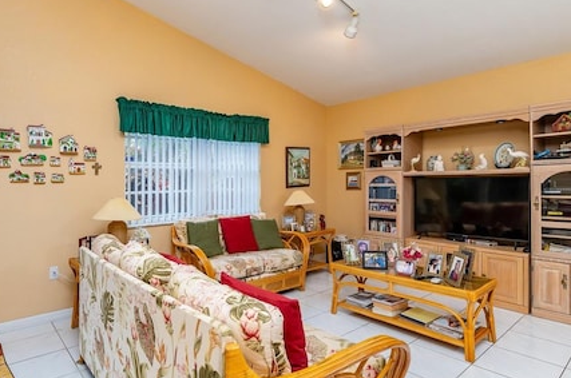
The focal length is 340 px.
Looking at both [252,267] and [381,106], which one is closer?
[252,267]

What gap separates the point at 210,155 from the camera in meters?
4.28

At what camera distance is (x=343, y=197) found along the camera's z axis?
218 inches

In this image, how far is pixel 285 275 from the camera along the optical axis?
157 inches

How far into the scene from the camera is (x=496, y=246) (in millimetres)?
3900

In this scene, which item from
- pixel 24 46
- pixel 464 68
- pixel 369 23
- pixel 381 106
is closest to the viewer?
pixel 24 46

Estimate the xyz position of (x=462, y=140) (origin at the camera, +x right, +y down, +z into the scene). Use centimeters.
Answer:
(211, -59, 442)

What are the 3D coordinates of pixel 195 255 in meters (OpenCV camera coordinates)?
(-0.96, 0.70, 3.52)

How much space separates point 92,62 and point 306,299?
3.36m

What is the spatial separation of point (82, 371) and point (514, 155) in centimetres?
442

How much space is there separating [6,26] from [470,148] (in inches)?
197

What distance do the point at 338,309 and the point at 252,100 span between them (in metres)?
2.87

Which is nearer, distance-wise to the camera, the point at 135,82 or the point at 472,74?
the point at 135,82

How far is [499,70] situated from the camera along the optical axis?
13.4ft

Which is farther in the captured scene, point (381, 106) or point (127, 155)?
point (381, 106)

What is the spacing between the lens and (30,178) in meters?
2.87

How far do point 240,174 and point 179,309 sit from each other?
137 inches

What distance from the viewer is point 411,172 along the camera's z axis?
450 cm

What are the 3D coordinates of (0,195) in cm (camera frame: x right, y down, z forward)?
(-249, 6, 273)

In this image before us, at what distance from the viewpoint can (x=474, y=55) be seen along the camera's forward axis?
152 inches

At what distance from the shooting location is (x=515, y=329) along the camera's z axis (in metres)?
3.26

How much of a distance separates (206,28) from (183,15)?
30cm

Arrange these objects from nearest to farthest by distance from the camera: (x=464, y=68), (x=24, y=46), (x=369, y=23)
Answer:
(x=24, y=46) → (x=369, y=23) → (x=464, y=68)
